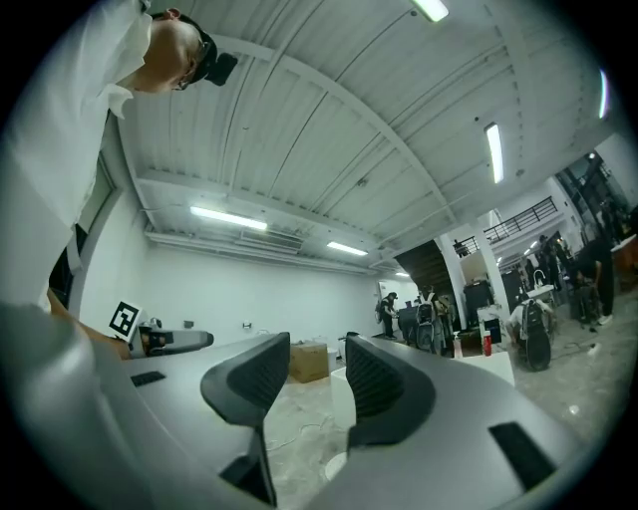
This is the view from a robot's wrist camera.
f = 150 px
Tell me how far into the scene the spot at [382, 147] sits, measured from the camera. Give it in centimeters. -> 149.5
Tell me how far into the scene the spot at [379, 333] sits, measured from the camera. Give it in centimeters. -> 471.0
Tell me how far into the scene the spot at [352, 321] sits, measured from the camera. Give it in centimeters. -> 427.0
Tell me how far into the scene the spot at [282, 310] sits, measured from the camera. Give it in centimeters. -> 333.3
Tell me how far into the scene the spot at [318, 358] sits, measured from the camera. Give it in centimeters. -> 250.3
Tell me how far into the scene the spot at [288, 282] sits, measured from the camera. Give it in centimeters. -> 364.4
